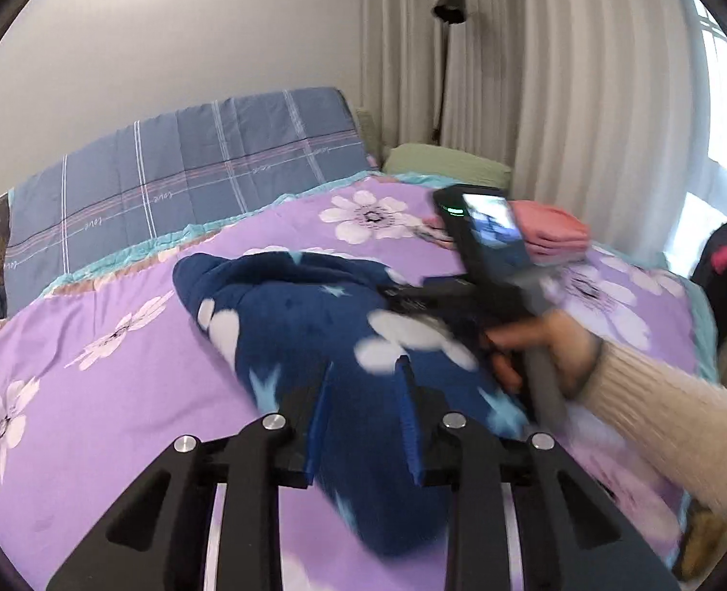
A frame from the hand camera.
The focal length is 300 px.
Estimate the camera's range to the spot at (239,115). Reply in plain English. 896 mm.
Camera-to-spot at (366,165) range? Reply in plain English. Roughly 1124 mm.
Work out how far the spot at (451,482) is from the camera's viewpoint. Reply in plain English. Approximately 64 mm.
How far is the spot at (482,245) from me, looking through this camera? Reply in plain English. Roughly 194 mm.
Which of the spot at (135,180) and the spot at (356,109) is at the greater distance from the camera? Reply in plain English. The more distant is the spot at (356,109).
